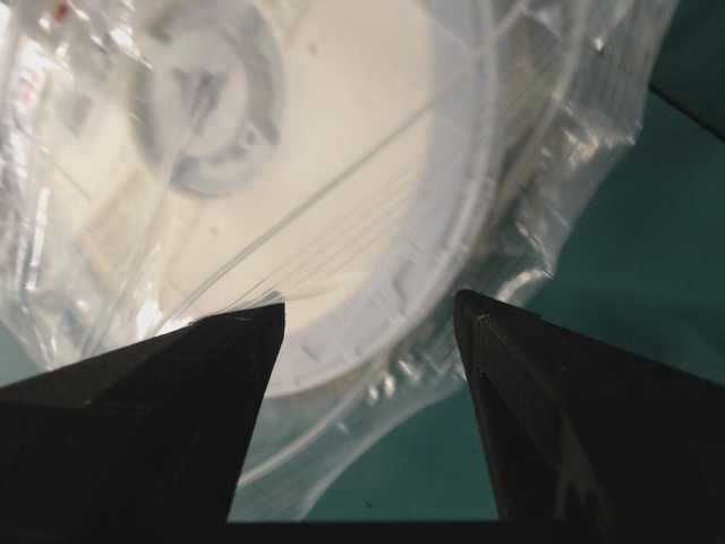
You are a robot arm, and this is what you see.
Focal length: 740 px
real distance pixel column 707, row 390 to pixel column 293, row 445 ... 5.9 inches
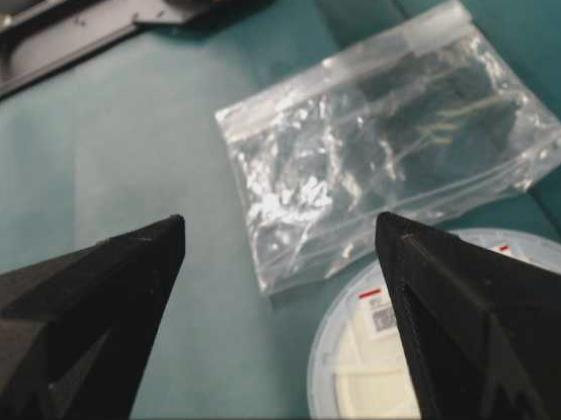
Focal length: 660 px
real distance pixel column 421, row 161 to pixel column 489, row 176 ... 1.9 inches
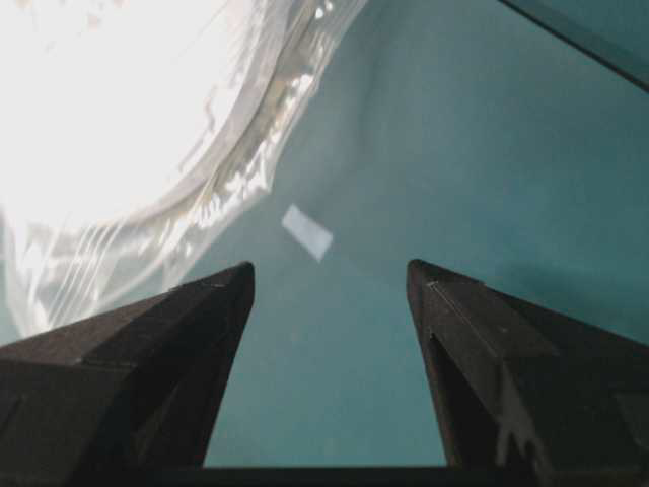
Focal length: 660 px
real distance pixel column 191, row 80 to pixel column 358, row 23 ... 2.4 inches
